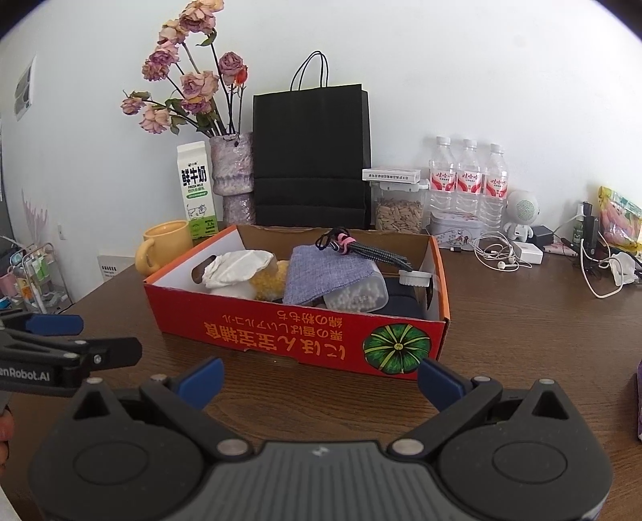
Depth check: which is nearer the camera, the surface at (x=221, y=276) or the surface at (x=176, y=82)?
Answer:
surface at (x=221, y=276)
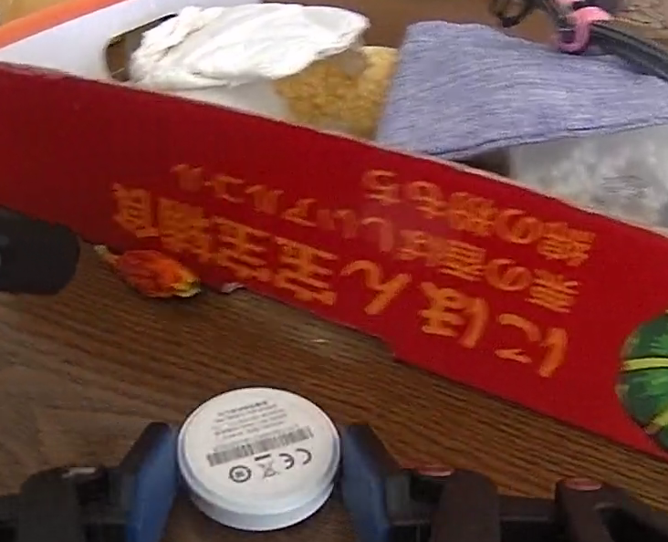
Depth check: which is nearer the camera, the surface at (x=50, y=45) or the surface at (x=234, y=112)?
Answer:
surface at (x=234, y=112)
